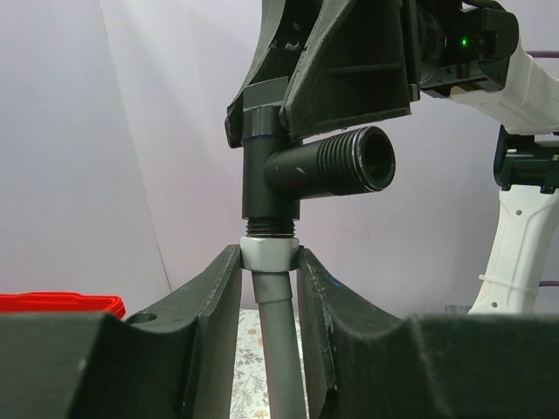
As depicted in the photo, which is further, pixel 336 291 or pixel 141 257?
pixel 141 257

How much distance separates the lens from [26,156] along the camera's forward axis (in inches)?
26.47

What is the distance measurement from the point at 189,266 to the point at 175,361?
95.0 cm

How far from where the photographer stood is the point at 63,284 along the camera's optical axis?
729 mm

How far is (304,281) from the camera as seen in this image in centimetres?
10.9

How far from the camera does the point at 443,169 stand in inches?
25.78

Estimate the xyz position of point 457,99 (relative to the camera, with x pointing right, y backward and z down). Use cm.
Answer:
(18.4, -33.9, -11.3)

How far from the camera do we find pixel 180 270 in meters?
0.986

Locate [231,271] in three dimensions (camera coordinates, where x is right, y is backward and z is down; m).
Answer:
(-0.013, -0.111, 0.019)

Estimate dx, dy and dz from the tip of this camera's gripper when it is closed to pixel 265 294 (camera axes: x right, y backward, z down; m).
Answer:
(-0.002, 0.017, 0.014)

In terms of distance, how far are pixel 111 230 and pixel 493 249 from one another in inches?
31.41

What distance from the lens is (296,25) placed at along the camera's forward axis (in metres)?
0.177

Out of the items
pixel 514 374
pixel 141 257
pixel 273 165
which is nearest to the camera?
pixel 514 374

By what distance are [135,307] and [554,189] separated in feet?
2.966

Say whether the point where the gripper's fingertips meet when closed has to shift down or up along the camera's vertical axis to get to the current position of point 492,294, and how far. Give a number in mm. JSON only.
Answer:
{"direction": "down", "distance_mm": 84}

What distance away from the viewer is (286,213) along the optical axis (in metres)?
0.133

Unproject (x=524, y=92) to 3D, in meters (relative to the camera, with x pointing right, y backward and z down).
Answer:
(0.252, -0.338, -0.121)

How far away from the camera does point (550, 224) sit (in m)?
0.403

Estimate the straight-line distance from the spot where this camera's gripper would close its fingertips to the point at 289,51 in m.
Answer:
0.102

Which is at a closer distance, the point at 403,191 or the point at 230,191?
the point at 403,191

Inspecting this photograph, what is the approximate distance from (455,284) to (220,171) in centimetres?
58.2

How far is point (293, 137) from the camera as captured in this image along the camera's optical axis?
0.428ft

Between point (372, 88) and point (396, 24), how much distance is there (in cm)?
3.4

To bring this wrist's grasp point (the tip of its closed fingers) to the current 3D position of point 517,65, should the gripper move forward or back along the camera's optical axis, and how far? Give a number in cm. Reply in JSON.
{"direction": "forward", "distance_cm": 17.1}

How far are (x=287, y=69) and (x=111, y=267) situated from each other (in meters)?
0.813

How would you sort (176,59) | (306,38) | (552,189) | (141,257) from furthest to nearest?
(141,257)
(176,59)
(552,189)
(306,38)
